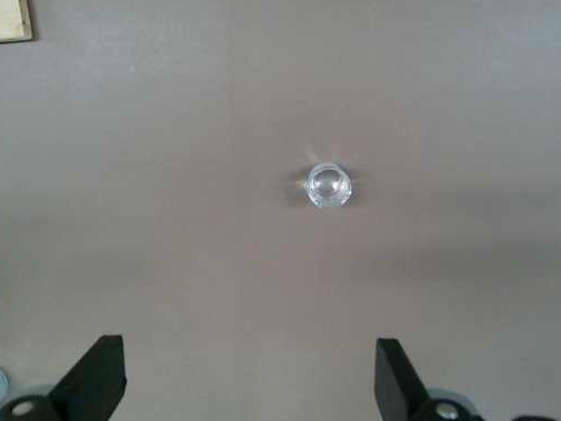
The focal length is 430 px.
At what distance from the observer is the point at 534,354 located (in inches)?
23.06

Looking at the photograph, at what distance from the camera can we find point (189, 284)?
58.5 centimetres

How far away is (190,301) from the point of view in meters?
0.590

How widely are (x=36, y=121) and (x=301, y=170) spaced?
0.342 m

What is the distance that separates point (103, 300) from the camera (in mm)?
596

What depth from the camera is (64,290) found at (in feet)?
1.952

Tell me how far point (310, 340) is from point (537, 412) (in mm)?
334

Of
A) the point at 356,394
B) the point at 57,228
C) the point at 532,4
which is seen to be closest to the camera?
the point at 532,4

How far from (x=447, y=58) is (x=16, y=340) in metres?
0.691

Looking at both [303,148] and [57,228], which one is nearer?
[303,148]

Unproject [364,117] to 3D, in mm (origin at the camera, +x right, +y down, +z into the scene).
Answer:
(103, -114, 517)

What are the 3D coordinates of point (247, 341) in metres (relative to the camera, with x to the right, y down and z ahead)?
(-0.046, 0.181, 0.602)

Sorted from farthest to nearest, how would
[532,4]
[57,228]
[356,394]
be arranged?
1. [356,394]
2. [57,228]
3. [532,4]

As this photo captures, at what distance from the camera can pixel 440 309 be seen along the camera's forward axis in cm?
57.6

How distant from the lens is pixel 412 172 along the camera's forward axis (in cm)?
53.2

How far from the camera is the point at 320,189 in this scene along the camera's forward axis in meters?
0.542

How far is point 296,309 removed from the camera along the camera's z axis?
58.6 centimetres

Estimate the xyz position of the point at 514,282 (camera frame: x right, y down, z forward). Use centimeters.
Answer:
(30.6, 9.4, 56.1)

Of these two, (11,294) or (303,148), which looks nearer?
(303,148)

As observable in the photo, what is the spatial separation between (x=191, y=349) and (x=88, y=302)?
6.17 inches

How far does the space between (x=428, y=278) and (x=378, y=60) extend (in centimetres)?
28.5

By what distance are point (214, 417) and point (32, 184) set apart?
412 mm

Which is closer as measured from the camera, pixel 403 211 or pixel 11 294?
pixel 403 211
